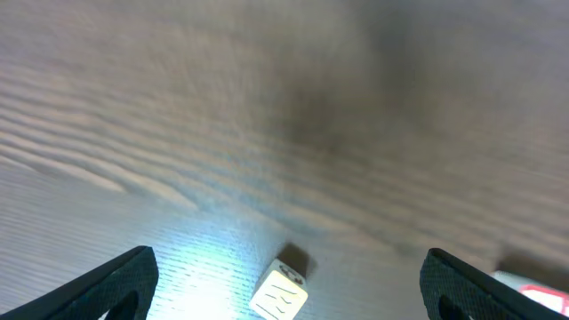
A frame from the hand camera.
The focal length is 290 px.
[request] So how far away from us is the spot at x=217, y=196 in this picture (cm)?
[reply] 23.4
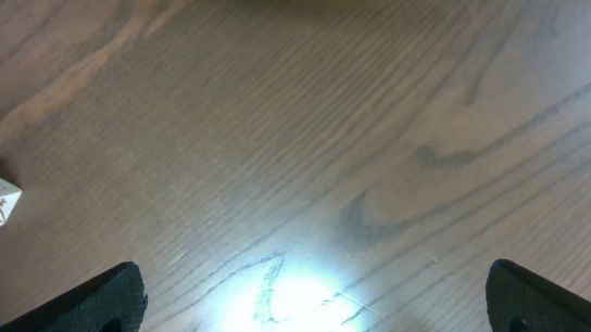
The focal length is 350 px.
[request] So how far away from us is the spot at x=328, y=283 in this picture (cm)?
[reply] 26.4
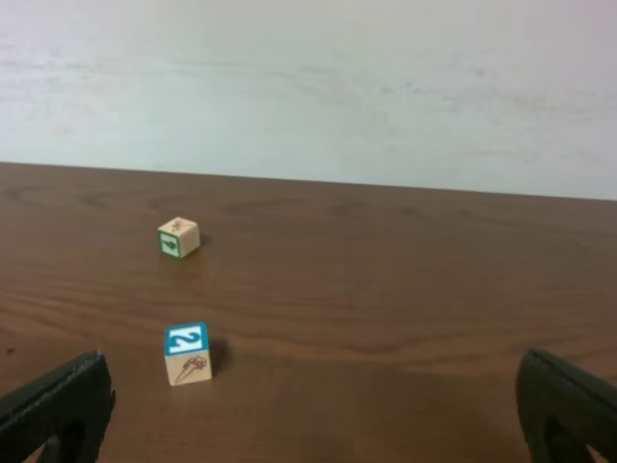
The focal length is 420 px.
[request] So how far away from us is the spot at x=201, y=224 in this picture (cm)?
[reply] 50.3
